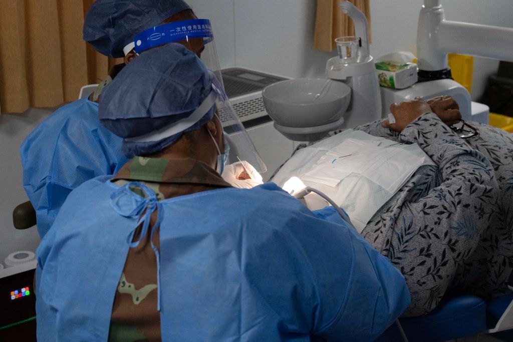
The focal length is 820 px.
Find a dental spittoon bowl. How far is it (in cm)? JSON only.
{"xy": [306, 101], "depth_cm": 236.1}
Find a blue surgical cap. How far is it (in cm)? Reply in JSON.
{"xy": [155, 96], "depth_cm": 139.2}
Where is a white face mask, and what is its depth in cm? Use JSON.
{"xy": [219, 154], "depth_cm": 151.1}
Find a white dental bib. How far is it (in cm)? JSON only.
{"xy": [353, 172], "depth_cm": 183.9}
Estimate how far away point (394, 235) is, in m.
1.692
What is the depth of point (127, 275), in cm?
136.4
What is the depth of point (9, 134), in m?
2.503
